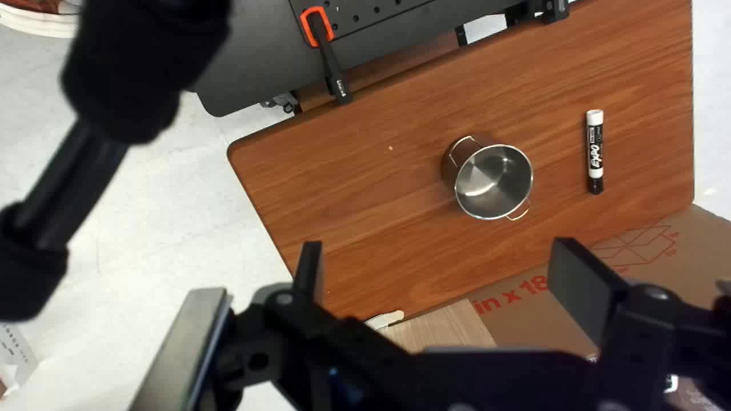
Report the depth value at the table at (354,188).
54.8 cm

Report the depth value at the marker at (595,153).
58.6 cm

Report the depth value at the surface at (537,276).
65.0 cm

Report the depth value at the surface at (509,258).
64.6 cm

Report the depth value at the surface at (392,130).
53.1 cm

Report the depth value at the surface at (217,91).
49.1 cm

